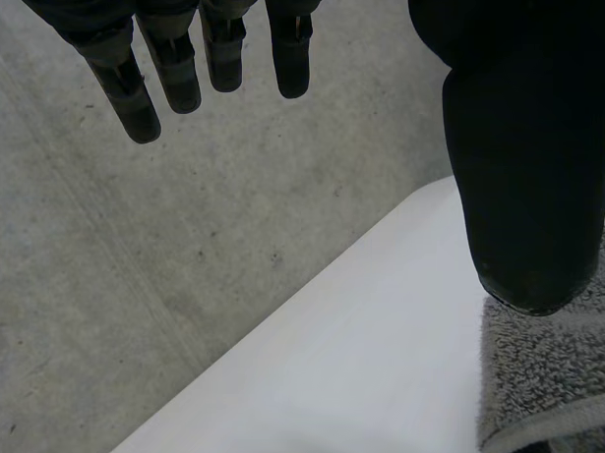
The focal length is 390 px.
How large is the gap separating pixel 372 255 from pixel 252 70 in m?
0.422

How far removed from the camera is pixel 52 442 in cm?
46.9

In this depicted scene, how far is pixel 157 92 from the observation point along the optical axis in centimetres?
62.3

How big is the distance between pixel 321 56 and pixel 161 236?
0.539m

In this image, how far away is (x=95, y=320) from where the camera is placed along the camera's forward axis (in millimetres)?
520

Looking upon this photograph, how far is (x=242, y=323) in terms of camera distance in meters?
0.635

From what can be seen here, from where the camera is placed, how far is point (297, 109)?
31.08 inches

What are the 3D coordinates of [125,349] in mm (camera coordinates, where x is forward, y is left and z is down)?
(533, 246, 171)

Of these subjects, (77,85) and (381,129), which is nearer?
(77,85)

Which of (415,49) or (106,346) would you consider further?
(415,49)

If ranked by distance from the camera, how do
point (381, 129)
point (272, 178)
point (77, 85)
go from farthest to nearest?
1. point (381, 129)
2. point (272, 178)
3. point (77, 85)

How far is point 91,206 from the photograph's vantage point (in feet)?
1.787

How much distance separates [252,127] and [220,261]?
261 mm

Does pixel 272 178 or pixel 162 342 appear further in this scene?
pixel 272 178

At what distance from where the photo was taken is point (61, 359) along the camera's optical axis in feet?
1.609

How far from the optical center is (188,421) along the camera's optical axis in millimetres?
460

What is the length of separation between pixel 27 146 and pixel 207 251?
0.932 feet

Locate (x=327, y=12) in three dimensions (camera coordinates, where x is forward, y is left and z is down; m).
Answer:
(0.894, -0.057, -0.499)

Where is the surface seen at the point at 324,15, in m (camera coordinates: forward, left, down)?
(0.886, -0.050, -0.488)

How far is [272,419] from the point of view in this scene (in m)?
0.374

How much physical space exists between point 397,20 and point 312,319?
88.7 cm

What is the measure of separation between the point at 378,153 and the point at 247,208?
376 mm

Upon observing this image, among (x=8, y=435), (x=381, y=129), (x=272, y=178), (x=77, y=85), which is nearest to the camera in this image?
(x=8, y=435)
